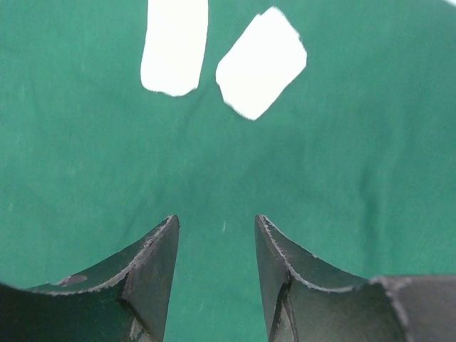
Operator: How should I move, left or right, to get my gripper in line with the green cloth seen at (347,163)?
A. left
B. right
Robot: B.
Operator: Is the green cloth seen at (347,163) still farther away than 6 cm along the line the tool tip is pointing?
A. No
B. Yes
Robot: B.
